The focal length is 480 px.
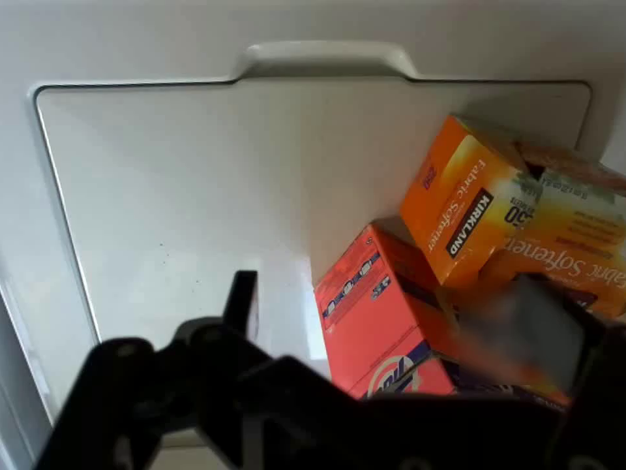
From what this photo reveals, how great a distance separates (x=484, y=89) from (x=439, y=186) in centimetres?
9.9

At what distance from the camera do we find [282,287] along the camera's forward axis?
1.731ft

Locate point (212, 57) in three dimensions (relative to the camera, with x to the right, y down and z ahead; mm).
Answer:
(-85, -150, 403)

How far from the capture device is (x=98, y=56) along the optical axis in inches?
15.50

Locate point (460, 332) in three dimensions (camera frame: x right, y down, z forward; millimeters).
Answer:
(116, 77, 381)

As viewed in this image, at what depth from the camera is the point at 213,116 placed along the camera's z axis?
16.81 inches

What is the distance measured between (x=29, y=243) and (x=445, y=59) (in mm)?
438

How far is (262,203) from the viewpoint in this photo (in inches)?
18.67

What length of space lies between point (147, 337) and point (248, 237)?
0.596 ft

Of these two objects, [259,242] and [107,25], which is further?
[259,242]

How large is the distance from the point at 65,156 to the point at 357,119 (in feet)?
0.892

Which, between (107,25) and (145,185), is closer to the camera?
(107,25)

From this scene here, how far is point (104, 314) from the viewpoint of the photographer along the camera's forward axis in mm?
531

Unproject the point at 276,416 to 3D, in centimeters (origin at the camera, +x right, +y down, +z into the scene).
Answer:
(-0.7, 3.2, 8.5)

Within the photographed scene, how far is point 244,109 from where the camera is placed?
42.6cm

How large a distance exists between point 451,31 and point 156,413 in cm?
39.8

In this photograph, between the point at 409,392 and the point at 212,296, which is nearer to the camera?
the point at 409,392

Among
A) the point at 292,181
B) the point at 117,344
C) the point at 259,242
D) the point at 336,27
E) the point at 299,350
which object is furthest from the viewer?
the point at 299,350

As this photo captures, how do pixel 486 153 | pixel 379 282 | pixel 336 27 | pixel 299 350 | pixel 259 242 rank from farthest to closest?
1. pixel 299 350
2. pixel 259 242
3. pixel 379 282
4. pixel 336 27
5. pixel 486 153

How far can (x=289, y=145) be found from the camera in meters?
0.447

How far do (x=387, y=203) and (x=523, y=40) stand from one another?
0.185 m

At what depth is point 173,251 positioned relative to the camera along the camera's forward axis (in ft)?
1.615

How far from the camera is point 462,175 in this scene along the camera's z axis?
0.393 metres
